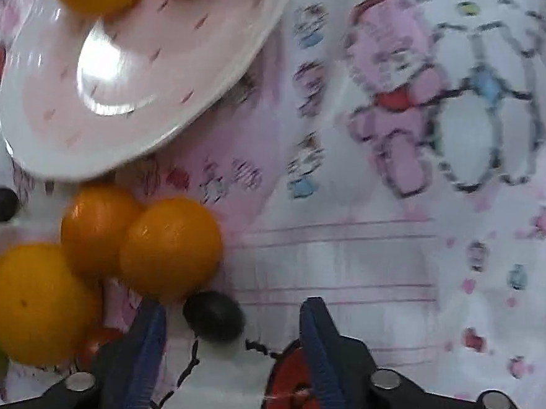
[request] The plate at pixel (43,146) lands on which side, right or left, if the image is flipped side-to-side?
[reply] Right
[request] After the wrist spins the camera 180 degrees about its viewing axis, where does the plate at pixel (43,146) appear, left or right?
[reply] Right
